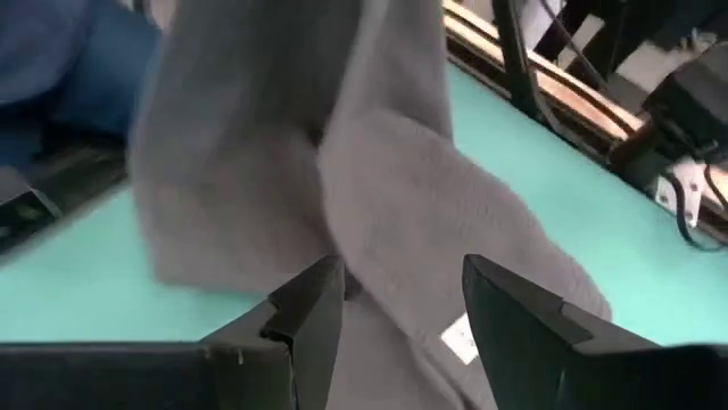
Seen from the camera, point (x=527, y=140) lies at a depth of 0.44 m.
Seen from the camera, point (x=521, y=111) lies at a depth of 0.46 m.
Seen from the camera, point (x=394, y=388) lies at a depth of 0.26 m.
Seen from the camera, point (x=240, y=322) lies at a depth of 0.06 m.
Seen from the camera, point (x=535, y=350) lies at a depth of 0.07 m.
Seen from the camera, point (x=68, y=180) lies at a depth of 0.28 m.
